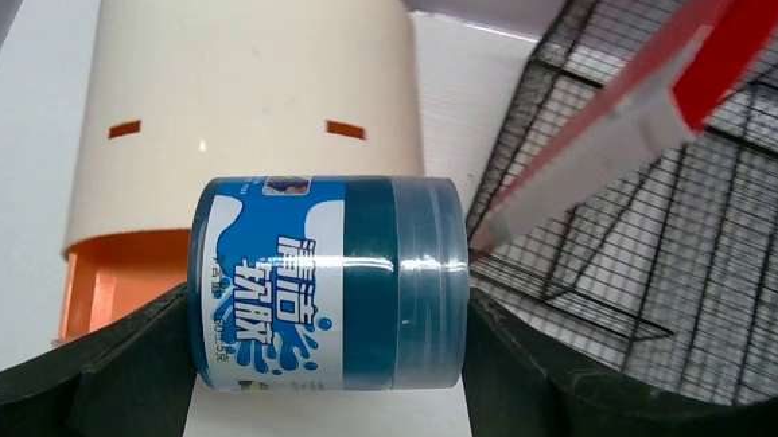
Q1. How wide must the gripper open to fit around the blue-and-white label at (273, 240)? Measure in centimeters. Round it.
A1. 3 cm

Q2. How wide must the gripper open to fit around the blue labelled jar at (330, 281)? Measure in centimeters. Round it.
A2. 7 cm

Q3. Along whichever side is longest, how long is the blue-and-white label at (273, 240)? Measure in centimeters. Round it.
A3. 5 cm

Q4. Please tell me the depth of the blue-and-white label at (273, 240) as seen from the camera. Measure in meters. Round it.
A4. 0.12 m

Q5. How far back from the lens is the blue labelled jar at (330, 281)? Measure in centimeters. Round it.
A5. 12 cm

